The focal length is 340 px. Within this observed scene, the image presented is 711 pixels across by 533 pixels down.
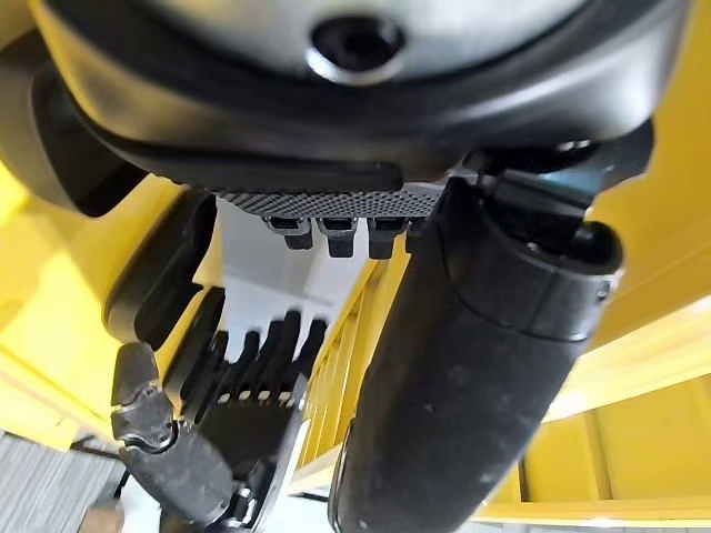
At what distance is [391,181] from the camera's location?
61 mm

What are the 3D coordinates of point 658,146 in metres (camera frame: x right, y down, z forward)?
(0.112, -0.053, 0.133)

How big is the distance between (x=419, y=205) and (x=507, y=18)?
51 mm

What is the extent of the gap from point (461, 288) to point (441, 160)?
0.073 feet

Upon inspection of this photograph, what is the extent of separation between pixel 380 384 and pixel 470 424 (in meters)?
0.021

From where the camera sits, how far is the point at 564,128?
0.165ft

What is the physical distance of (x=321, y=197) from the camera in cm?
9.9

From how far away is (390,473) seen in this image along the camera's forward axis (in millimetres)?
84

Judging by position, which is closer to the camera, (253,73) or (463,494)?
(253,73)

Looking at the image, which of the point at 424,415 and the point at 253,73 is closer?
the point at 253,73

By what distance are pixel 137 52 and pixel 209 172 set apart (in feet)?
0.064

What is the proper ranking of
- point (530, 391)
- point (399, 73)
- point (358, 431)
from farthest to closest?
point (358, 431) → point (530, 391) → point (399, 73)

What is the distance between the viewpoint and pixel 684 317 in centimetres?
12.7

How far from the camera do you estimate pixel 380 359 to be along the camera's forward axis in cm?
8.2

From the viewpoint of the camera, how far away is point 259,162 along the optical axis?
0.189 ft

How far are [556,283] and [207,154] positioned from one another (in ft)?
0.204

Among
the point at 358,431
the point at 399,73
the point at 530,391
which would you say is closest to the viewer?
the point at 399,73

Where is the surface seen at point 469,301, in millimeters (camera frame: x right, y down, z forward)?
(18, 4, 61)

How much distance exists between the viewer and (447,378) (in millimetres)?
68

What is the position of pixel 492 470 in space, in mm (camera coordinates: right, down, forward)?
(27, 43, 76)

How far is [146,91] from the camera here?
0.047 meters

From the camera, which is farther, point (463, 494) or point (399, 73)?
point (463, 494)

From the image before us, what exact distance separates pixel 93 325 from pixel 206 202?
23.1 centimetres
